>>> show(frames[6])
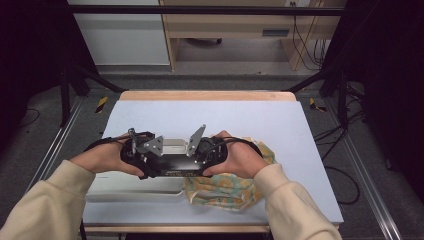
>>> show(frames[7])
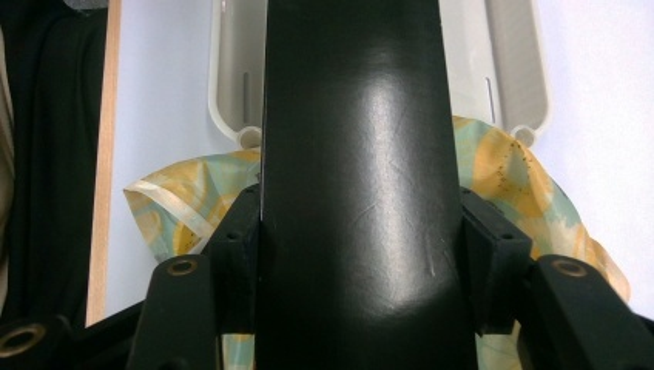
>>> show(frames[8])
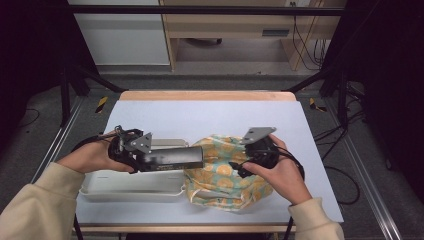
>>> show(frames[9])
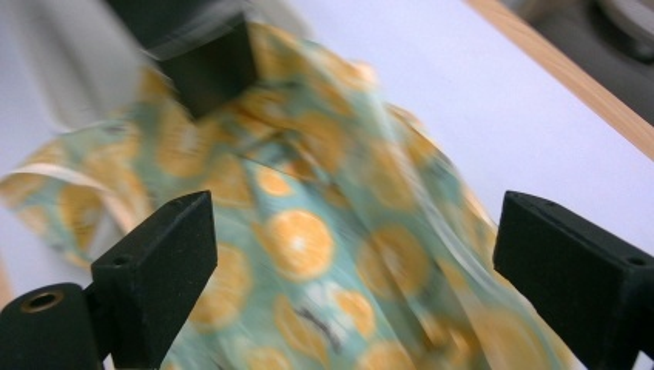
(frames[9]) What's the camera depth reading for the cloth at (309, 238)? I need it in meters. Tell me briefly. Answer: Roughly 0.230 meters.
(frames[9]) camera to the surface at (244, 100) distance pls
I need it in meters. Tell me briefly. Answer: I'd say 0.240 meters.
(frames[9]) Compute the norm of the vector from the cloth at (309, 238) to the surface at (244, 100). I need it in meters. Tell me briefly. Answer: Around 0.108 meters, point to point.
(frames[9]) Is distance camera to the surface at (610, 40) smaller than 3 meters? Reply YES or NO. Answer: YES
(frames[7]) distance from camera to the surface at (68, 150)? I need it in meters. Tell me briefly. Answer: It's about 0.265 meters away.
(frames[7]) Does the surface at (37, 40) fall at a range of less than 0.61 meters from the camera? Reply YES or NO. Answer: YES
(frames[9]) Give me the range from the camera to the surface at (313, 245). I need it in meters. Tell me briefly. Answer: Somewhere near 0.228 meters.
